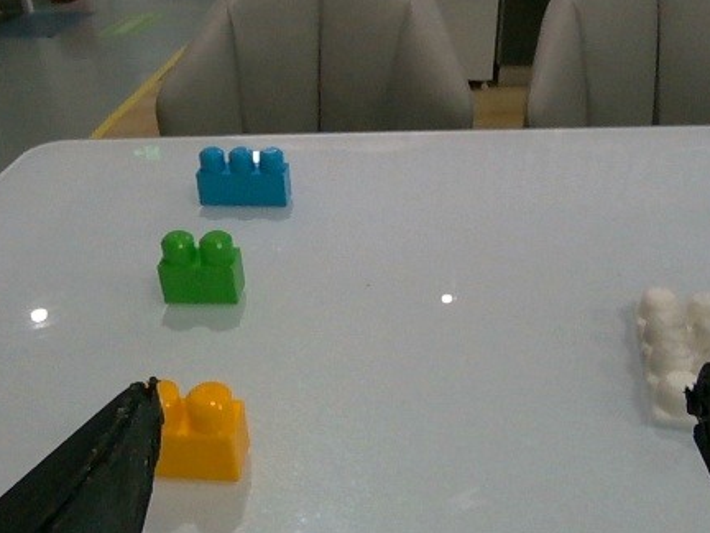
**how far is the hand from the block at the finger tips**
about 30.4 centimetres

